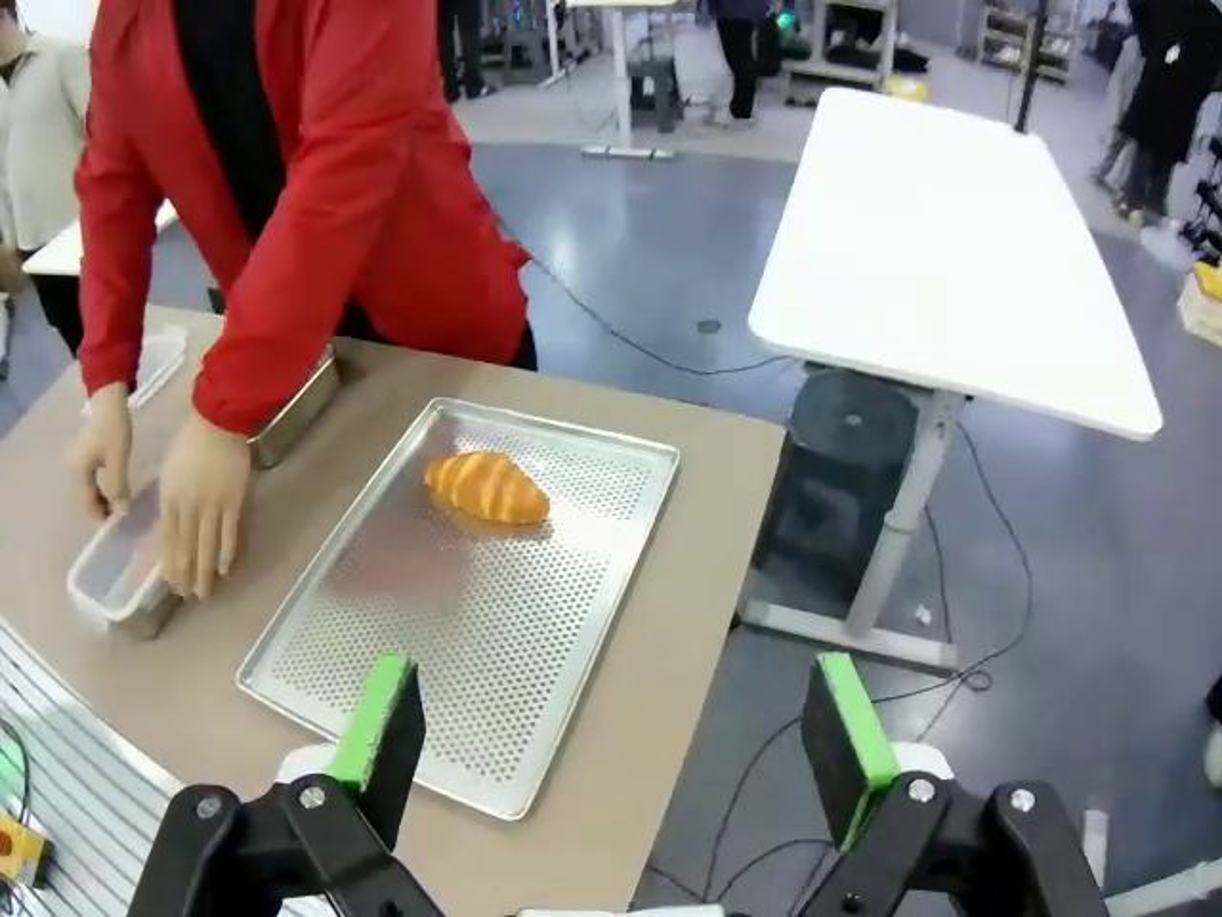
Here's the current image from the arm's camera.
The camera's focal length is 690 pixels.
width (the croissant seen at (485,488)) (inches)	3
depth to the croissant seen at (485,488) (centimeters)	66
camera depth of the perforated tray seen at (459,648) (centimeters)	59
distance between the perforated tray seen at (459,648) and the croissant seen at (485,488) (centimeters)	16
